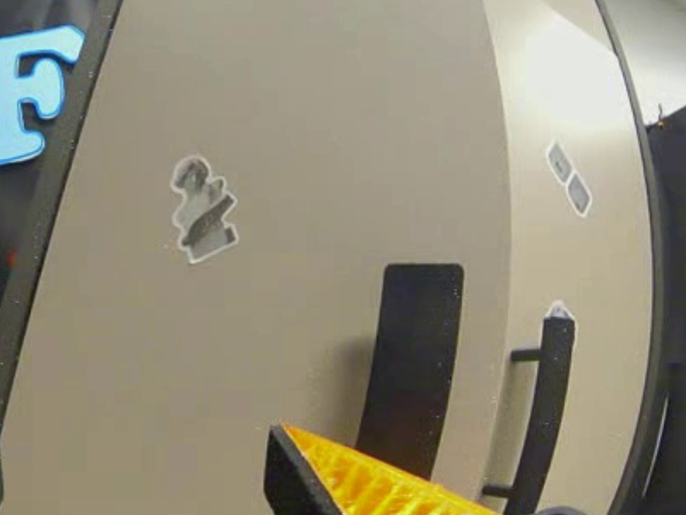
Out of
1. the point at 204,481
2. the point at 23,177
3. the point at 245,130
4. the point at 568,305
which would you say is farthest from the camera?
the point at 23,177

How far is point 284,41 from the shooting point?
1.005 ft

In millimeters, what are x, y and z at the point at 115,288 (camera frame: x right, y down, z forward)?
(-121, 21, 280)

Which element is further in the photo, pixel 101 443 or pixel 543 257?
pixel 543 257

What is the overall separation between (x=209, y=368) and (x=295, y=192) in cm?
10.9

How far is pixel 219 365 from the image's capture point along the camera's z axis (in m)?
0.265

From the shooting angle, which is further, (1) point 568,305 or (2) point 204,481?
(1) point 568,305

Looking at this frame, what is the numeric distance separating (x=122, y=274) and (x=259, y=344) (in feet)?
0.290

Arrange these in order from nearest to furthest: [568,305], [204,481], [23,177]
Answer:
[204,481] < [568,305] < [23,177]

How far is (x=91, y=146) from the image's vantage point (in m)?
0.304

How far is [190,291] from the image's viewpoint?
27.6 centimetres

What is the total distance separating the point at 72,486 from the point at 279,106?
264 millimetres

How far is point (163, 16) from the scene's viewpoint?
32.6cm

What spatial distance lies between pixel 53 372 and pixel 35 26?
3.143 feet

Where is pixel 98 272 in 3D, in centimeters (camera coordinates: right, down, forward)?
(-13.3, 1.1, 28.3)

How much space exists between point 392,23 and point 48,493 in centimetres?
35.9

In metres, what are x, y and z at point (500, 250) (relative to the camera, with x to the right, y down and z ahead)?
(0.075, -0.002, 0.255)

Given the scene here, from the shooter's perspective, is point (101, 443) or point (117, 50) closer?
point (101, 443)

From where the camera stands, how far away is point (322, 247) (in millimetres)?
273

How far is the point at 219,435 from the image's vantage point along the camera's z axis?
25.6cm

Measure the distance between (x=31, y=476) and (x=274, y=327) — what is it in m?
0.167

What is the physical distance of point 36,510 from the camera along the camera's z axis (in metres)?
0.247

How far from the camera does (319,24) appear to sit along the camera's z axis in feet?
1.003
